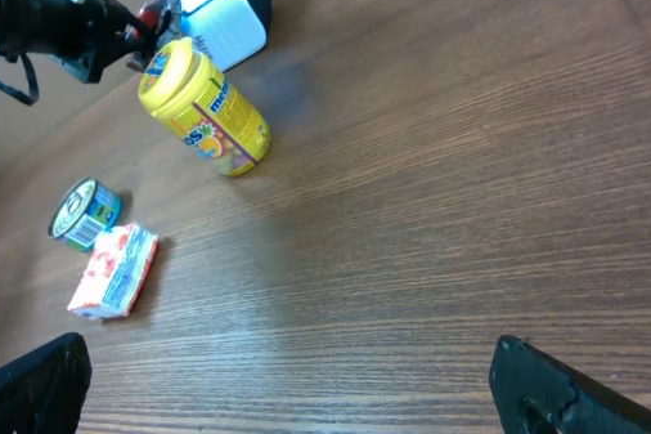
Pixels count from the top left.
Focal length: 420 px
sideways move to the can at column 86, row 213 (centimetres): 20 to the left
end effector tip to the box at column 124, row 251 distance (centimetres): 26
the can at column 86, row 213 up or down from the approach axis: down
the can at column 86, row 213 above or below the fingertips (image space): above
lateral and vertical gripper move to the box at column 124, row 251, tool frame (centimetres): 13 to the left; 10 down
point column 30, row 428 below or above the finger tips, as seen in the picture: below
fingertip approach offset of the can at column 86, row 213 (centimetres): 29
